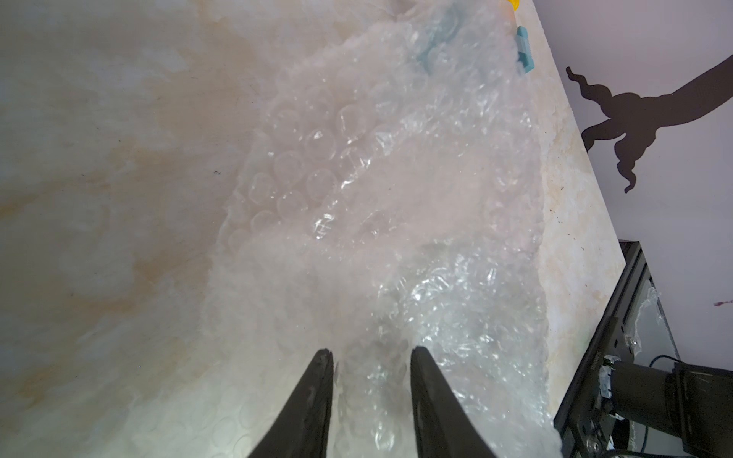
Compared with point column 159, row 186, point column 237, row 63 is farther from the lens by 3.0 centimeters.
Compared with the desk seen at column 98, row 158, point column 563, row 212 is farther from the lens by 24.6 centimeters.
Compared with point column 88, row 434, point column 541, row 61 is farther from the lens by 30.4 centimeters.
